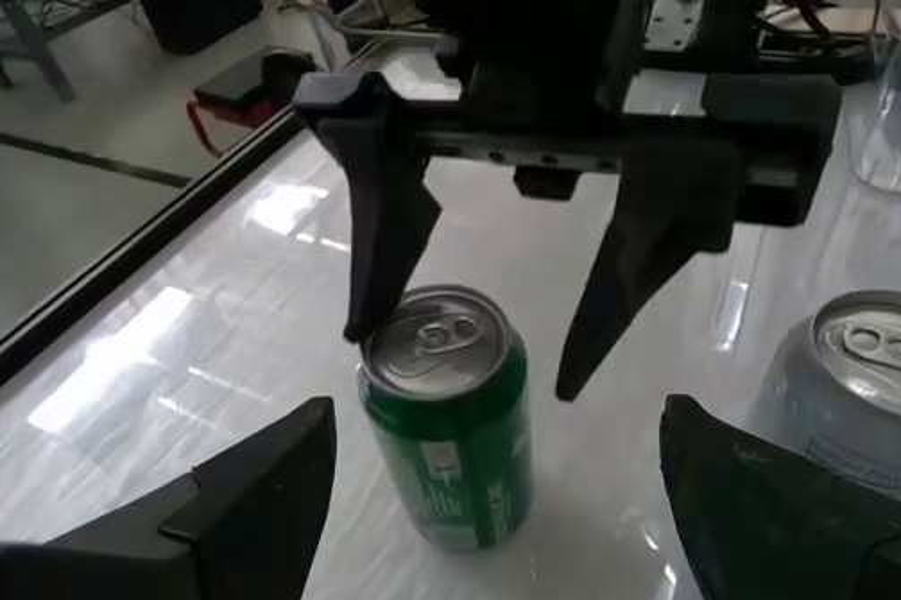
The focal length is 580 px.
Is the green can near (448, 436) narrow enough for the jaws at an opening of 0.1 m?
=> yes
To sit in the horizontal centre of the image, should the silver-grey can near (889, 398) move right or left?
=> left
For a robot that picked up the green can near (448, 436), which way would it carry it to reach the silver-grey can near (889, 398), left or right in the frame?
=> right
